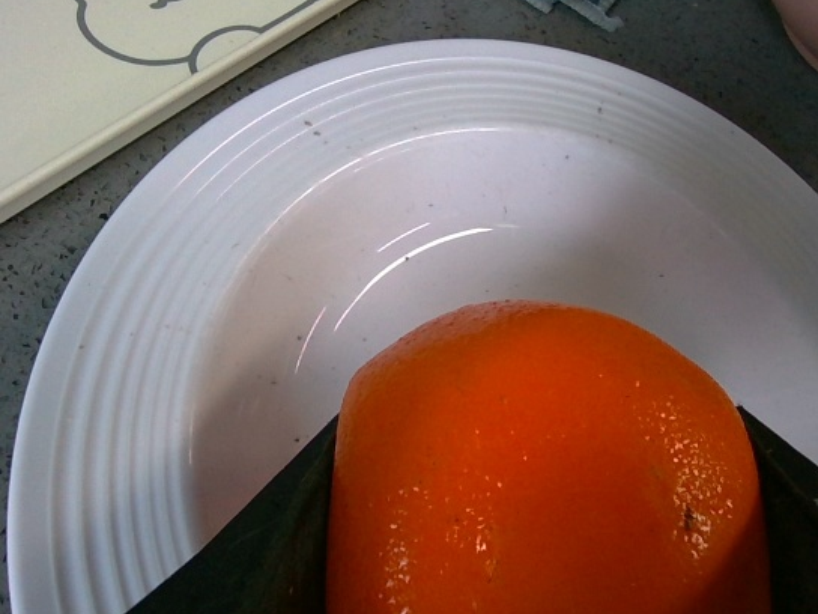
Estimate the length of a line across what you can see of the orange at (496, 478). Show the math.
True span ~ 5.7 cm
Edges: (334, 478), (755, 478)
Apparent span = 755 - 334 = 421 px
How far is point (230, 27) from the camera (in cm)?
20.3
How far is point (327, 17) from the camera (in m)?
0.212
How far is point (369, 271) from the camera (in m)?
0.165
